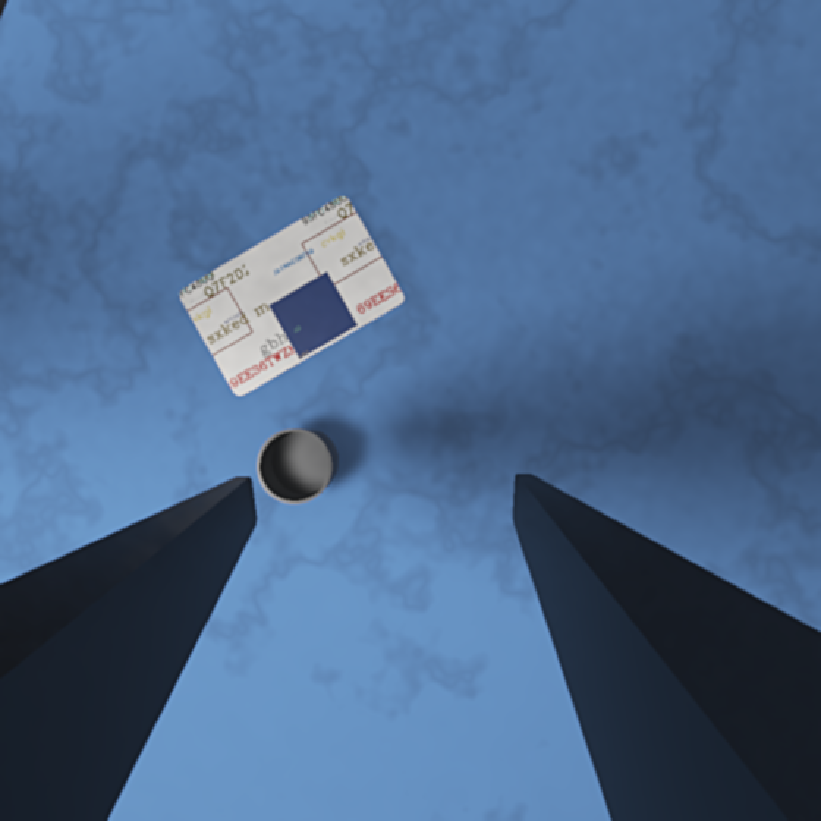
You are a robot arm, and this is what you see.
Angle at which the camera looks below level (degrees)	89
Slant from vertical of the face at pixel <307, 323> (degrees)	90
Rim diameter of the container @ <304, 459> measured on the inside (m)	0.03
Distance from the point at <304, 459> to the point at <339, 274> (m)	0.08
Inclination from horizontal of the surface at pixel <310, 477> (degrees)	0
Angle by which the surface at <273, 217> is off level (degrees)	0
